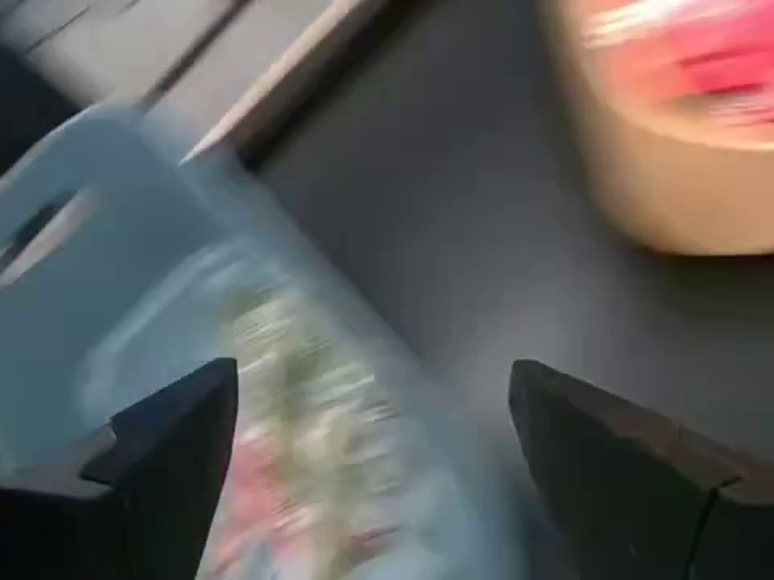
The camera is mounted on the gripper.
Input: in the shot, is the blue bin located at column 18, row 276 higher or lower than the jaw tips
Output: higher
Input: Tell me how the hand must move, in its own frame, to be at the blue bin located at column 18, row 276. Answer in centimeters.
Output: 17.8 to the left, 3.1 down and 17.0 forward
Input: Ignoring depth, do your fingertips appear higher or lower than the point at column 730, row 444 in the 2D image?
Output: higher
